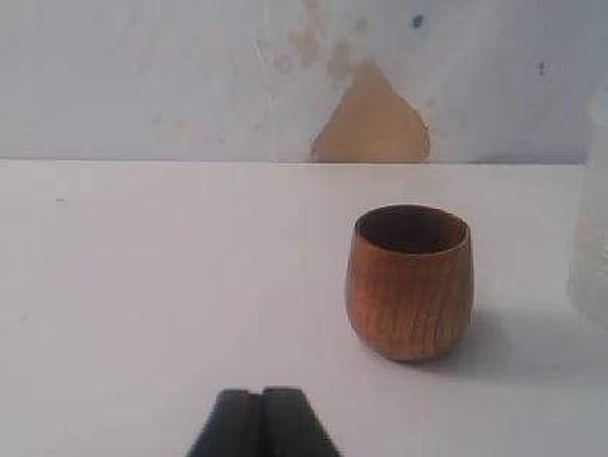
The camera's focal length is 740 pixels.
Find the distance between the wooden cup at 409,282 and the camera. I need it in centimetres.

Approximately 42.0 centimetres.

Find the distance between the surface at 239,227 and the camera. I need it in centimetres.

Approximately 61.9 centimetres.

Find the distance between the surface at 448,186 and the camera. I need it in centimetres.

Approximately 69.6 centimetres.

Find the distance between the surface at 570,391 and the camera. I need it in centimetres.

Approximately 43.6 centimetres.

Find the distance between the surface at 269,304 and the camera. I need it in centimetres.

Approximately 51.4 centimetres.

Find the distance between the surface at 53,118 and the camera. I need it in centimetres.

Approximately 73.1 centimetres.

